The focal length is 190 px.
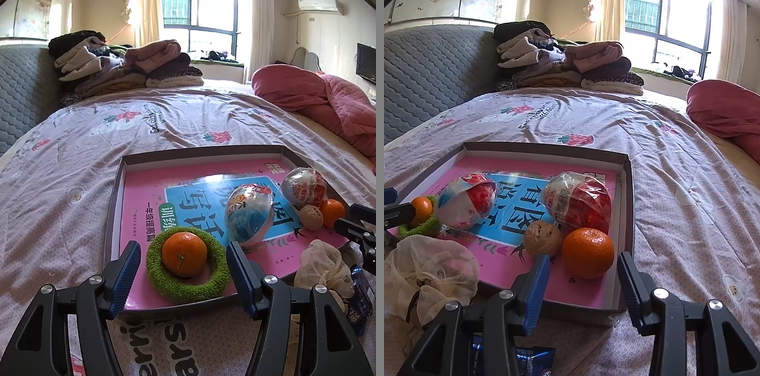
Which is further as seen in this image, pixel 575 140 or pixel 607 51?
pixel 607 51

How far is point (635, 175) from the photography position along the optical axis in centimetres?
28.0

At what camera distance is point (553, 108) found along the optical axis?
0.56 m

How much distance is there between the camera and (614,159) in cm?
27.6

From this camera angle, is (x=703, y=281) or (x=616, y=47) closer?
(x=703, y=281)

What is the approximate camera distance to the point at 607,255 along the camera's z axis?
12.8 centimetres

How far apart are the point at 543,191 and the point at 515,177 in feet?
0.33

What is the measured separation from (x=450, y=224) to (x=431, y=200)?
0.07m

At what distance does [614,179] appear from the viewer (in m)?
0.26

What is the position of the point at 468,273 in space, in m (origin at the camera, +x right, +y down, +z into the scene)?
(-0.067, 0.052, 0.099)

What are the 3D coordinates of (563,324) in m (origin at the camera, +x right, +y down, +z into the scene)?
(-0.007, 0.098, 0.112)

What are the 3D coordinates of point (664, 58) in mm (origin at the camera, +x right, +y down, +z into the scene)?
(1500, -2299, 2434)

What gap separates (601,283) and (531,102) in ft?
2.21

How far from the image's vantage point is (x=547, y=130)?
0.42 m

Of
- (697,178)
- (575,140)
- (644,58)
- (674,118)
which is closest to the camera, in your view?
(697,178)

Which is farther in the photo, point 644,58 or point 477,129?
point 644,58

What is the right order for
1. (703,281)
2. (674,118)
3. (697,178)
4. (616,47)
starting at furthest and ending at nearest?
(616,47)
(674,118)
(697,178)
(703,281)

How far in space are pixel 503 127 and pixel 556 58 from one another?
103.5cm

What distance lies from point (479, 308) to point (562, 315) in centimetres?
6.7

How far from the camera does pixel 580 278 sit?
0.14 m

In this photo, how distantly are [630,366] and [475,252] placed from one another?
6.42 inches

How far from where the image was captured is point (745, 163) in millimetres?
379

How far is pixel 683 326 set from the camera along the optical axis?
0.144ft
